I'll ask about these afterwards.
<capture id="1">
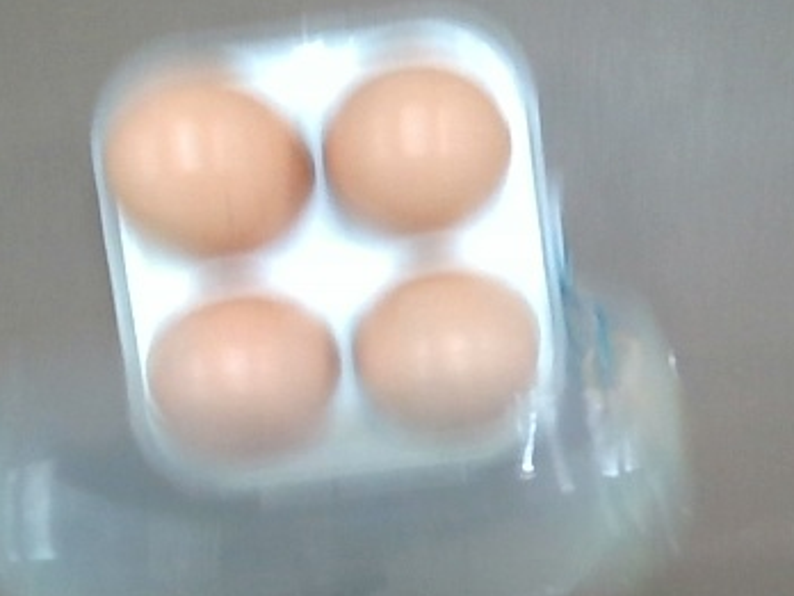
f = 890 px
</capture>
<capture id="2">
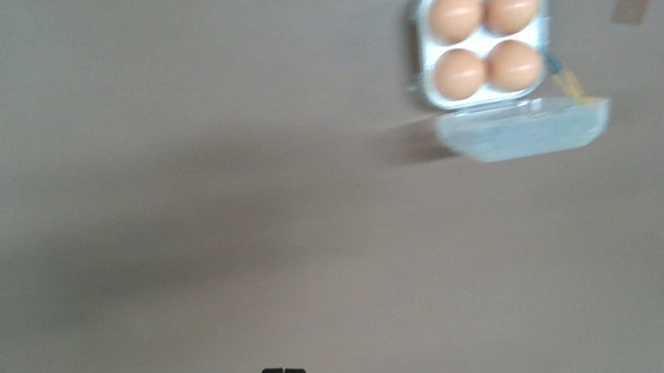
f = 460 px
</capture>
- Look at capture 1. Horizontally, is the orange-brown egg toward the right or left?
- left
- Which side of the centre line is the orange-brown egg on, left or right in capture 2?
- right
